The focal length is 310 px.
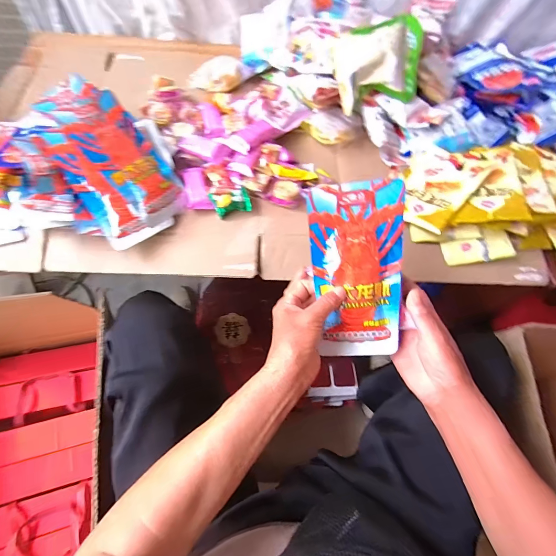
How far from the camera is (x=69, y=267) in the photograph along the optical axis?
45.9 centimetres

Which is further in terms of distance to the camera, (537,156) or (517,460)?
(537,156)

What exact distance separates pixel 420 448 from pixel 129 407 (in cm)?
37.6

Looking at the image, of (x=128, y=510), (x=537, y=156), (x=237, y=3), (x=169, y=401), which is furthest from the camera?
(x=237, y=3)

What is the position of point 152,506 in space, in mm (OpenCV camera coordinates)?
(-103, 187, 237)

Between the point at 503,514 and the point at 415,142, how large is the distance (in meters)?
0.557

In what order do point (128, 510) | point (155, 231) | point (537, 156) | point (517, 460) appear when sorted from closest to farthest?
point (128, 510), point (517, 460), point (155, 231), point (537, 156)

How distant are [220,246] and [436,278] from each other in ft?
1.176

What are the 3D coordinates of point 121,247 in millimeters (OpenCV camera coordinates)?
(-231, -44, 448)

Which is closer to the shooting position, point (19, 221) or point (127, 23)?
point (19, 221)

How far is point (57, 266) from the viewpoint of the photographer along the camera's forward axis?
45.6cm

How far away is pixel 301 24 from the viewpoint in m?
0.601

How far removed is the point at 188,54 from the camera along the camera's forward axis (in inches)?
28.79

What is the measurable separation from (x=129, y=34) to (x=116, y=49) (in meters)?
0.067

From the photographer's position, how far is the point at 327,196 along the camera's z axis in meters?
0.336

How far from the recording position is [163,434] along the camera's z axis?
0.371 metres

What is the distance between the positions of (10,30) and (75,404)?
3.040 ft

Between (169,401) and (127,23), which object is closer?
(169,401)

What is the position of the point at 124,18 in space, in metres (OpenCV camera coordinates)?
(-0.347, -0.581, 0.710)

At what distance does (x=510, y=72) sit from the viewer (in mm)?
630

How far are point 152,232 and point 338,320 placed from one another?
1.003 feet

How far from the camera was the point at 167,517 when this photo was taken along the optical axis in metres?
0.235

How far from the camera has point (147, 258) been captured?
47.4 centimetres
